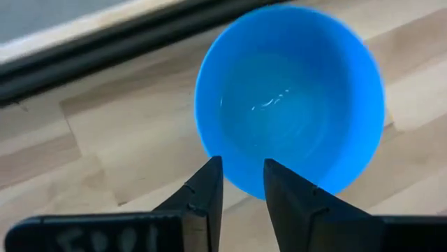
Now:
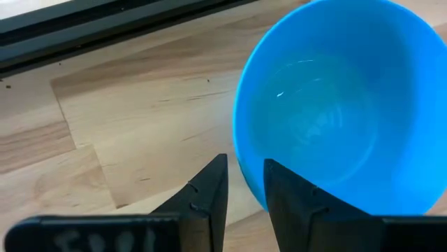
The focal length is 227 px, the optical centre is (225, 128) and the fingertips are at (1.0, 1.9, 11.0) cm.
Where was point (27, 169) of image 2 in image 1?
[42, 175]
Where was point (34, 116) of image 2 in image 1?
[46, 131]
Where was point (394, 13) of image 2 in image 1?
[327, 22]
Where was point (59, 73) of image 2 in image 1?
[66, 95]
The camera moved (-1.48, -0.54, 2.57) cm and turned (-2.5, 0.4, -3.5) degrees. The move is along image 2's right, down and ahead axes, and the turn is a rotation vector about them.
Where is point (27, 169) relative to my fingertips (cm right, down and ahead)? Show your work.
Match in image 1: (42, 175)
Lens distortion: small
Without the rotation = (42, 175) rotated by (2.5, -0.4, 3.5) degrees = (38, 154)
Parallax in y = 154 - 169 = -15 px
Pixels from centre = 154 - 128 = 26 px
Depth = (focal length * move down - pixels from centre * move ahead) / parallax = (227 * (-0.54) - 26 * 2.57) / (-15) = (-122.58 - 66.82) / (-15) = -189.4 / (-15) = 12.6 cm
Right of the camera = (x - centre x) * depth / focal length = (27 - 225) * 12.6 / 227 = -11.0 cm
Down from the camera = (y - centre y) * depth / focal length = (169 - 128) * 12.6 / 227 = 2.3 cm
From the fingertips = (right, down, depth) - fingertips = (-11.0, 2.3, 12.6) - (1.0, 1.9, 11.0) = (-12.0, 0.4, 1.6) cm
Would the fingertips close on that exact spot? no
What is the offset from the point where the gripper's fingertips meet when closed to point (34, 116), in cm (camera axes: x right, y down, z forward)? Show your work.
Match in image 1: (46, 131)
Lens distortion: small, but the shift is too small to rely on once the turn is undone
Estimated depth ≈ 13.5 cm
Right of the camera = (x - centre x) * depth / focal length = (34 - 225) * 13.5 / 227 = -11.4 cm
Down from the camera = (y - centre y) * depth / focal length = (116 - 128) * 13.5 / 227 = -0.7 cm
From the fingertips = (right, down, depth) - fingertips = (-11.4, -0.7, 13.5) - (1.0, 1.9, 11.0) = (-12.4, -2.6, 2.5) cm
Would the fingertips close on that exact spot? no
